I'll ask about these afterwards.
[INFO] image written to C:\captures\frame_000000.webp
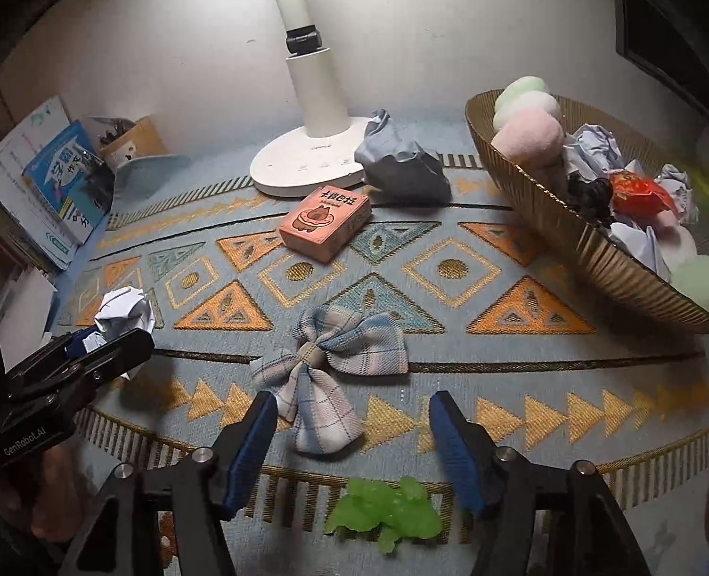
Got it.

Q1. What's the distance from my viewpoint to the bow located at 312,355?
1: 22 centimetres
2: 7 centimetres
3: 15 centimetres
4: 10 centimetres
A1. 3

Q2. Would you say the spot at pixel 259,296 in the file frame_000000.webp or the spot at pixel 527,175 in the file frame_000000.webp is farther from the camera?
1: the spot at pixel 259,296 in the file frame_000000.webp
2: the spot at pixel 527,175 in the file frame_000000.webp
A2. 1

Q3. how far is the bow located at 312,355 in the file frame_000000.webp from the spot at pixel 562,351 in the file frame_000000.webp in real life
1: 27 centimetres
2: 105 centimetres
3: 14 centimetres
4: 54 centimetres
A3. 3

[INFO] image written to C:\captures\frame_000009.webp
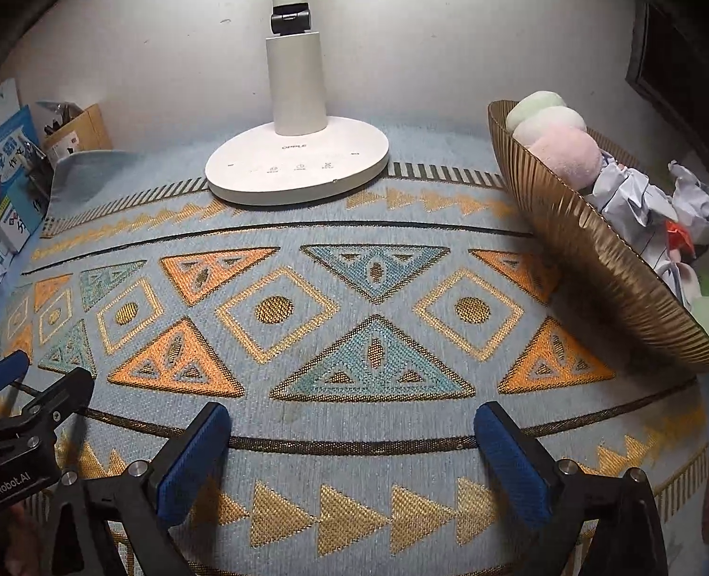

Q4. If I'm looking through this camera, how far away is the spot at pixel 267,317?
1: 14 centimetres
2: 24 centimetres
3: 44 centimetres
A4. 1

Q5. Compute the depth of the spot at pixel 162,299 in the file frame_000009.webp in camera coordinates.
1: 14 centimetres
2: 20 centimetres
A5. 1

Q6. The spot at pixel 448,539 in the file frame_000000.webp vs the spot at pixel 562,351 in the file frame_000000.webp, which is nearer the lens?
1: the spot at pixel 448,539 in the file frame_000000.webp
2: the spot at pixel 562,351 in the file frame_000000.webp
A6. 1

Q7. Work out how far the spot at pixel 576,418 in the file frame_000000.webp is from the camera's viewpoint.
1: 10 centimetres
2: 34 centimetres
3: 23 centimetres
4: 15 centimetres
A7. 1

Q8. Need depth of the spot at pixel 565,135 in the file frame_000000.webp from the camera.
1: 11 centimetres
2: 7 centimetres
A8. 1

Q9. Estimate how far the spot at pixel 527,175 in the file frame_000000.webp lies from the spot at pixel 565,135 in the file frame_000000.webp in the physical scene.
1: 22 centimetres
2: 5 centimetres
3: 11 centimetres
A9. 2

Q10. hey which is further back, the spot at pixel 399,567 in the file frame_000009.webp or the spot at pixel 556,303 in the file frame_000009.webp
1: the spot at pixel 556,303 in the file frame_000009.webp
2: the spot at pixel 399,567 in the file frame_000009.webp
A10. 1

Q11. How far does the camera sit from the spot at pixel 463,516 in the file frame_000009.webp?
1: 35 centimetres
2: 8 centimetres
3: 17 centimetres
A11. 2

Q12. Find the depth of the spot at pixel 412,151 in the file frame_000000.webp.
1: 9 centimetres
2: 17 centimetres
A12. 2

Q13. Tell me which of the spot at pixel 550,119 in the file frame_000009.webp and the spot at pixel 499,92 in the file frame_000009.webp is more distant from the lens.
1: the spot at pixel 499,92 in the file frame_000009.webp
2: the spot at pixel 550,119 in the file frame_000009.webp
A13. 1

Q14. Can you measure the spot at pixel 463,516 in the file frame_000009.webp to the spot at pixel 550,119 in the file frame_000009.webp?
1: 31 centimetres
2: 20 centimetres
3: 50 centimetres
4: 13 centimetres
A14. 2

